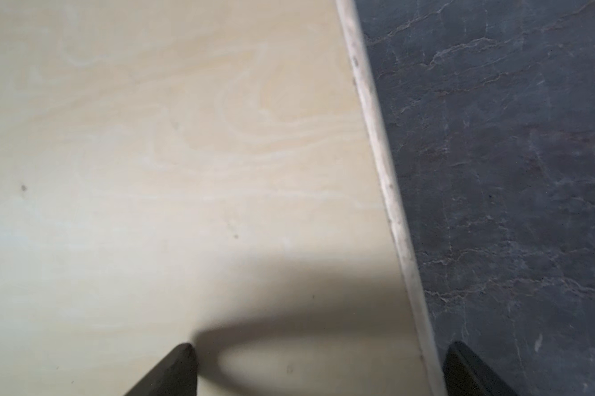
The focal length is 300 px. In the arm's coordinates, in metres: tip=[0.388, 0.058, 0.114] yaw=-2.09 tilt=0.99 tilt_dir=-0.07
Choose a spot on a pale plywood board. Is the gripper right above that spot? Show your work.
Pale plywood board: pixel (145, 184)
Going straight down, the gripper lands at: (323, 368)
Error right in the image ≈ -0.029 m
Error up in the image ≈ 0.047 m
Image right, in the arm's axes = (cos(yaw), sin(yaw)) = (cos(-2.09), sin(-2.09)) = (-0.496, -0.868)
Image up, in the arm's axes = (-sin(yaw), cos(yaw)) = (0.868, -0.496)
Move = error right × image right + error up × image up = -0.029 × (-0.496, -0.868) + 0.047 × (0.868, -0.496) = (0.055, 0.002) m
Goal = tip + move = (0.388, 0.058) + (0.055, 0.002) = (0.443, 0.060) m
Distance to move = √(0.055² + 0.002²) = 0.055 m
Lined up (within 0.02 m)? 0.055 ≥ 0.02, so no
